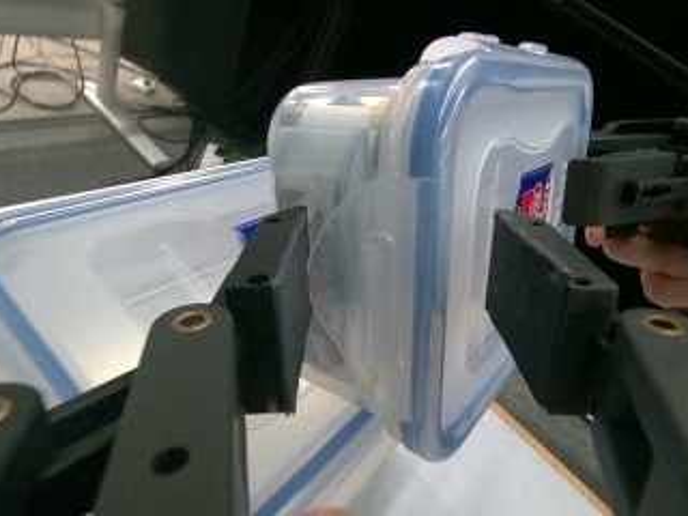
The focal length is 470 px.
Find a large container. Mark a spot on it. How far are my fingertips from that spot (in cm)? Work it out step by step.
Where the fingertips would meet: pixel (390, 238), depth ≈ 10.8 cm
Large container: pixel (422, 149), depth ≈ 9.8 cm
Forward = object depth - fingertip depth = 9.8 - 10.8 = -1.0 cm
Right of the fingertips ≈ 0.6 cm
Down from the fingertips ≈ -1.8 cm
Total distance = √(forward² + right² + down²) = √((-1.0)² + 0.6² + (-1.8)²) = 2.1 cm
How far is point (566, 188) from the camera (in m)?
0.166
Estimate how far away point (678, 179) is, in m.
0.165
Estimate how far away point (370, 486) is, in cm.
42.2
